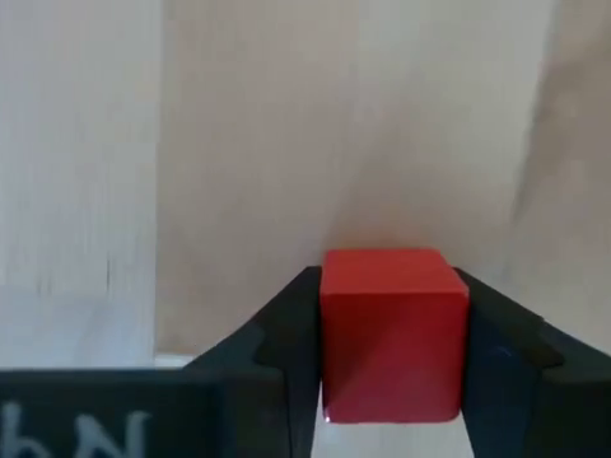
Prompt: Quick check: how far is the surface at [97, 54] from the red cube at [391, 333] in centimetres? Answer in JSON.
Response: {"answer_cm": 9.6}

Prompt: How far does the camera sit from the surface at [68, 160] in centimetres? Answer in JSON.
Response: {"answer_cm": 11.0}

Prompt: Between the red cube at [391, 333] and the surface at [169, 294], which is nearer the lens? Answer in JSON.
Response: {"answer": "red cube at [391, 333]"}

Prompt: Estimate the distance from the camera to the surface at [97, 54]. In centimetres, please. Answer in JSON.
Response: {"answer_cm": 10.4}

